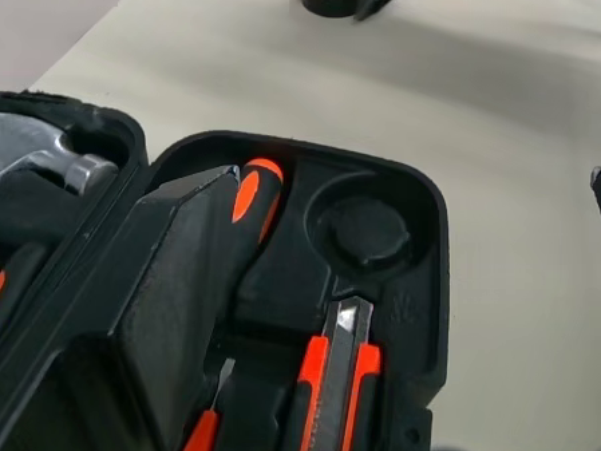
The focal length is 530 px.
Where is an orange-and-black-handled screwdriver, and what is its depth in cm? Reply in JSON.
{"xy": [328, 424], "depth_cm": 18.0}
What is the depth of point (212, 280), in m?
0.09
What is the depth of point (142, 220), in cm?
7.2
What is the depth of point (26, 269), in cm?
20.7
